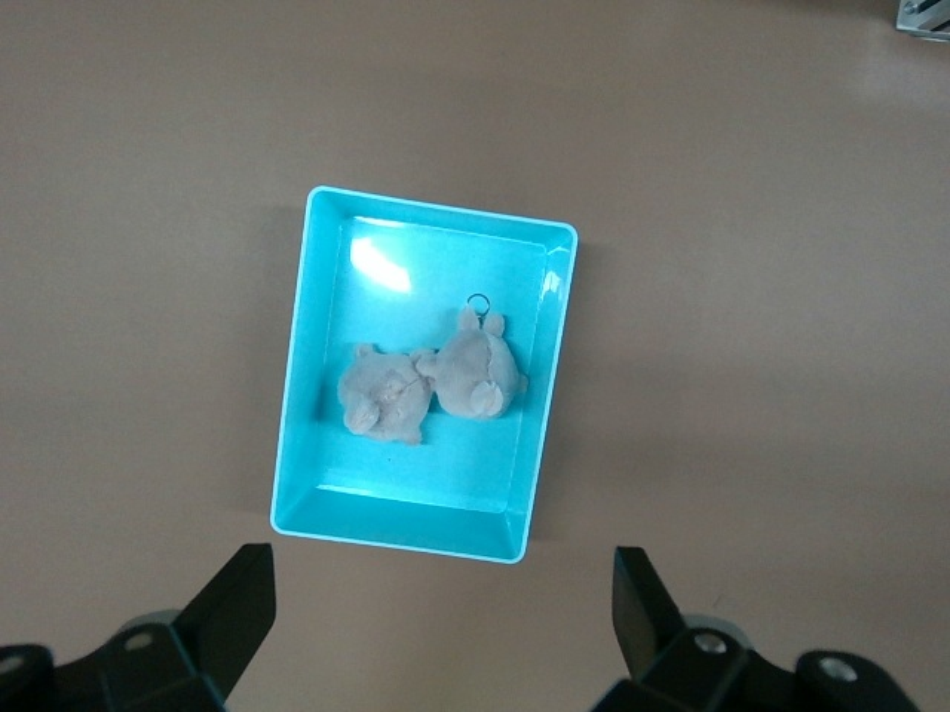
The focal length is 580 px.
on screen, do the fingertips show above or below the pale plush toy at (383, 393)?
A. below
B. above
A
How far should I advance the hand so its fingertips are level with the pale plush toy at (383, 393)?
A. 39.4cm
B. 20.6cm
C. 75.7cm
A
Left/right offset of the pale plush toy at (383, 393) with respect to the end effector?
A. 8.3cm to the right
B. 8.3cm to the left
B
